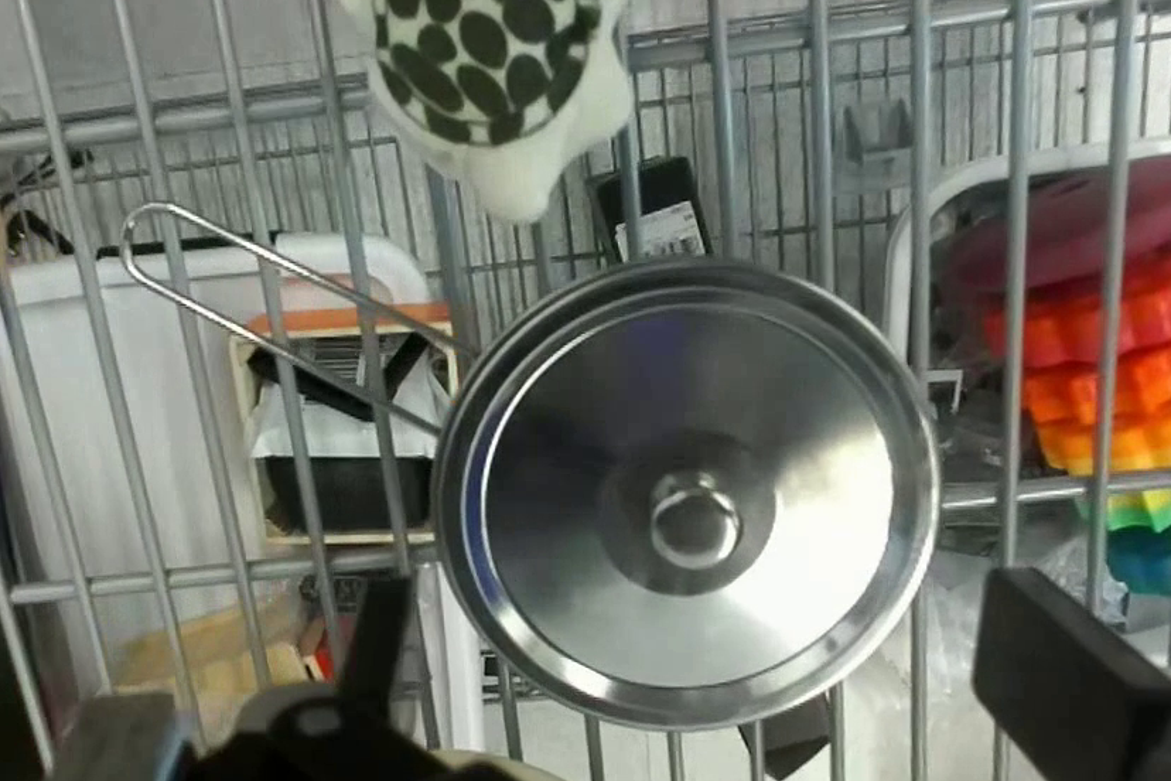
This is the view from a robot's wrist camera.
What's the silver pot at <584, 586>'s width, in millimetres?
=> 97
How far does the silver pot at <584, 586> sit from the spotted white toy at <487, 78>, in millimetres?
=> 97
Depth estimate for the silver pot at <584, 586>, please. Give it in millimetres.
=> 208
